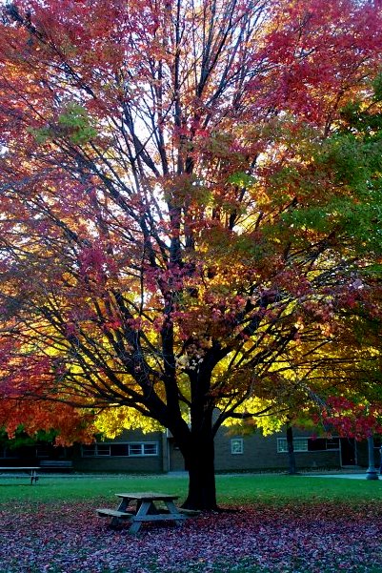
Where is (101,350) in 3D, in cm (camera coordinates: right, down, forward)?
(-191, 136, 1538)

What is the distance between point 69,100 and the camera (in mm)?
12742

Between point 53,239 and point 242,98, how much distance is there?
4725mm

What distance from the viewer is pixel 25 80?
527 inches

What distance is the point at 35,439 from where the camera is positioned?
42.2m

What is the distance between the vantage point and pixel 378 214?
10.9m

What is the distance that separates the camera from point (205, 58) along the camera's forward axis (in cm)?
1490

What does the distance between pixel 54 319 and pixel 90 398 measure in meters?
2.98

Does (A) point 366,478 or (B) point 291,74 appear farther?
(A) point 366,478

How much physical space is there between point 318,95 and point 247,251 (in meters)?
3.43

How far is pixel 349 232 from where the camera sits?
11102mm

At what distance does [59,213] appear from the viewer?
546 inches

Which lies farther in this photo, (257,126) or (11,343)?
(11,343)

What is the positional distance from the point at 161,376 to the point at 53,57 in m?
6.49

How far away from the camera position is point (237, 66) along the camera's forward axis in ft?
48.1

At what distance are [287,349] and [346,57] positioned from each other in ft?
20.4

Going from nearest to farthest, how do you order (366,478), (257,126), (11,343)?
(257,126) → (11,343) → (366,478)

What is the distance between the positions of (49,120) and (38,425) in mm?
8650

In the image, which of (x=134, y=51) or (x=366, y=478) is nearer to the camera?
(x=134, y=51)

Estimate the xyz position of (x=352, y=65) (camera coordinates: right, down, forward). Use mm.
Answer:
(3026, -4130, 13453)

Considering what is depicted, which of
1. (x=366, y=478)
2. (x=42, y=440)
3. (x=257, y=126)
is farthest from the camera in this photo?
(x=42, y=440)

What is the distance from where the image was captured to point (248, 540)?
11.9 meters

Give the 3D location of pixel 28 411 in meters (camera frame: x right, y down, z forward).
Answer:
(-3.89, 2.98, 17.20)
